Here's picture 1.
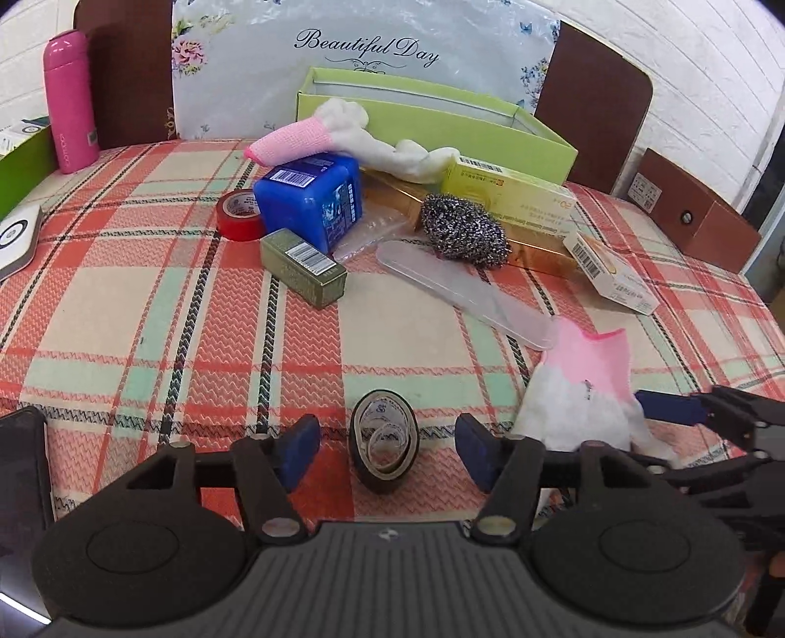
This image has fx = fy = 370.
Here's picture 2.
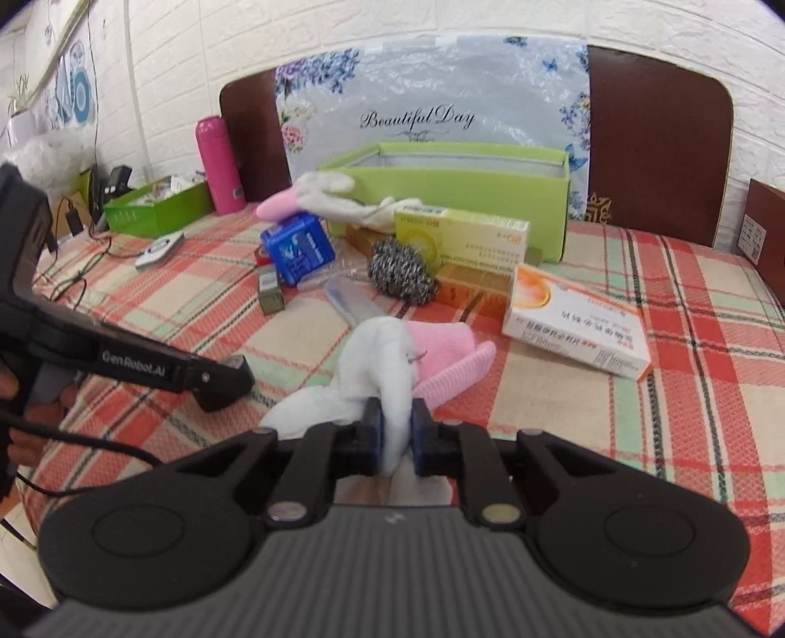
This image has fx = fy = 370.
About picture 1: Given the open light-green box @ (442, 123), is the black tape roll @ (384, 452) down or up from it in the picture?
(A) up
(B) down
(B) down
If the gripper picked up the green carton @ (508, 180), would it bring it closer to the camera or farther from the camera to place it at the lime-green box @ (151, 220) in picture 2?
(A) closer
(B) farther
(B) farther
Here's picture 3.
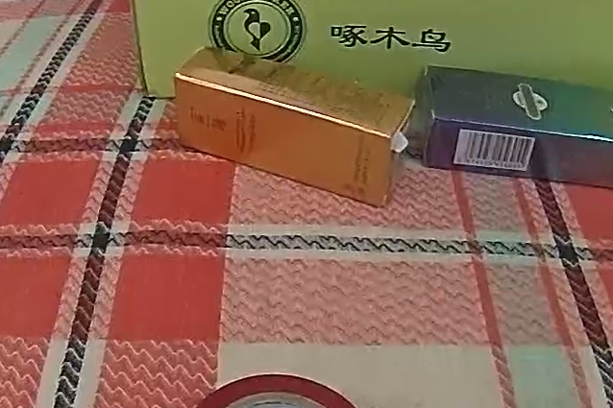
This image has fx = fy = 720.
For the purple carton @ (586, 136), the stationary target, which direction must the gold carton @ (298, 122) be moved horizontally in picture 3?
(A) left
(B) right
(B) right
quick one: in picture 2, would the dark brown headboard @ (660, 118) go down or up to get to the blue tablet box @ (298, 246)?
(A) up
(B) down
(B) down
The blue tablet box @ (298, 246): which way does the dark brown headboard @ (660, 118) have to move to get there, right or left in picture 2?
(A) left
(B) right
(A) left
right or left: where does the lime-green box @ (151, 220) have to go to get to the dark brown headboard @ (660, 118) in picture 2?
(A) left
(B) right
(B) right
